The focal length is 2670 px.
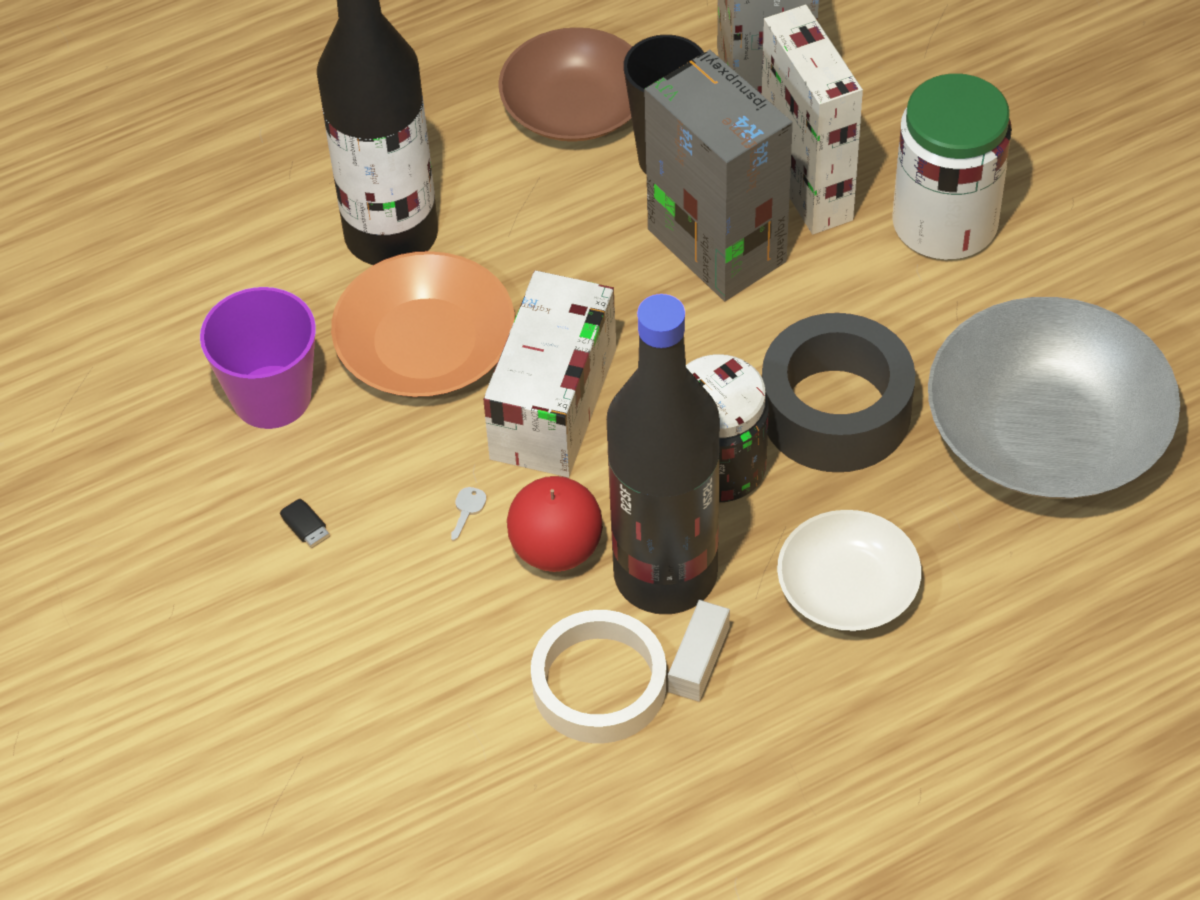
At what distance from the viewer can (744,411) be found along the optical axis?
1.900 m

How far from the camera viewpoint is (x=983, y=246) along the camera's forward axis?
2.095 meters

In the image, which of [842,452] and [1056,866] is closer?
[1056,866]

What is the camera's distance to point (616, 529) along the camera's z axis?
6.117 feet

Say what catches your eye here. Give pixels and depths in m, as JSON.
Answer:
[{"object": "bowl", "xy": [1053, 397], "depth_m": 2.014}, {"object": "block", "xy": [699, 650], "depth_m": 1.868}]

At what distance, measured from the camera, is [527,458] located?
198.4cm

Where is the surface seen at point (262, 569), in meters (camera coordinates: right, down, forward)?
(-0.246, 0.087, 1.950)

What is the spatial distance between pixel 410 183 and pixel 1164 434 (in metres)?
0.596

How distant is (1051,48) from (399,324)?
23.71 inches

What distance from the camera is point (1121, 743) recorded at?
1847 mm

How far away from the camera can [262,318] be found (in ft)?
6.621

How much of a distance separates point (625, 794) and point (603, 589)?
167mm

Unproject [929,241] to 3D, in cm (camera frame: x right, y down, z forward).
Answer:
(25.6, -16.2, 208.0)

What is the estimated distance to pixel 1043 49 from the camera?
7.307ft

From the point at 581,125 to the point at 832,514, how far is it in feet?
1.442

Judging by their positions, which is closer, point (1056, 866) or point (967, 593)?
point (1056, 866)

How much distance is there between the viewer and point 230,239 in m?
2.133

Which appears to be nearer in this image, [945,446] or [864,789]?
[864,789]
